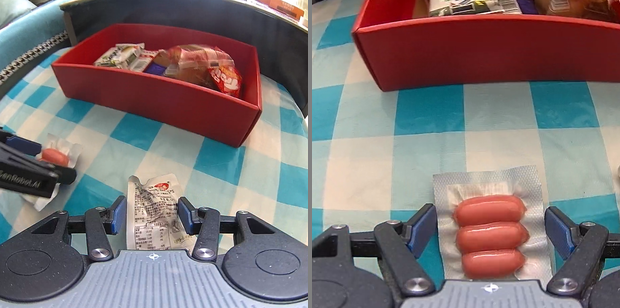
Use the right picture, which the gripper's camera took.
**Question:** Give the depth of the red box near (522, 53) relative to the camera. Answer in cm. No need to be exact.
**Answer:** roughly 17 centimetres

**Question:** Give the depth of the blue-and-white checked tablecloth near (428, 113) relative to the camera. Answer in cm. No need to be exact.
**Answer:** roughly 19 centimetres

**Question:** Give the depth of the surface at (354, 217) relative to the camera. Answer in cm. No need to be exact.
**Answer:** roughly 16 centimetres

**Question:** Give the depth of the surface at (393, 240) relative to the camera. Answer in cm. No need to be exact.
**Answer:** roughly 9 centimetres

